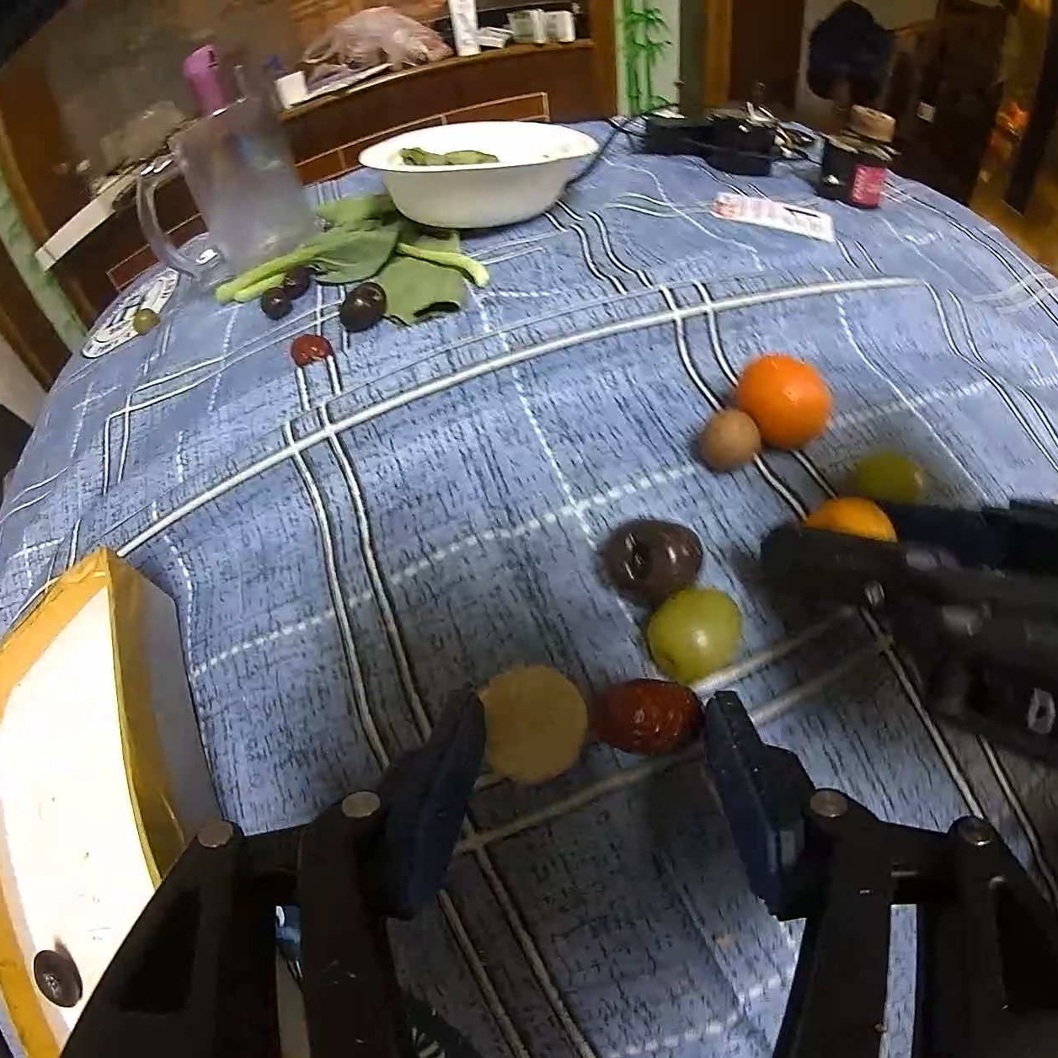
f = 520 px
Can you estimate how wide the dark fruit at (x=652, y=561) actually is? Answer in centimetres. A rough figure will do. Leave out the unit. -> 3
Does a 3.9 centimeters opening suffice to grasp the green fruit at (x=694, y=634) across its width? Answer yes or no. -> Yes
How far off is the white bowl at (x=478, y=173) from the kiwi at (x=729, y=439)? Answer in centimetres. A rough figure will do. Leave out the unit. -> 21
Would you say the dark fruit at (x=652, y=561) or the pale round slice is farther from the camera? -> dark fruit
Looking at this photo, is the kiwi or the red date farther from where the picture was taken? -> kiwi
